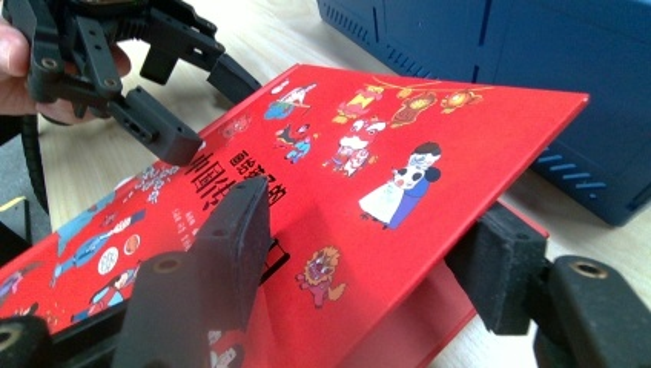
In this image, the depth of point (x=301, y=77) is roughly 0.201 meters.
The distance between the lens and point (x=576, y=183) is 0.146 meters.
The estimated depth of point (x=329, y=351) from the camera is 0.066 meters.
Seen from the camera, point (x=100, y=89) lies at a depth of 0.152 meters.
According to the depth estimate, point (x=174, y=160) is 0.171 meters from the camera.
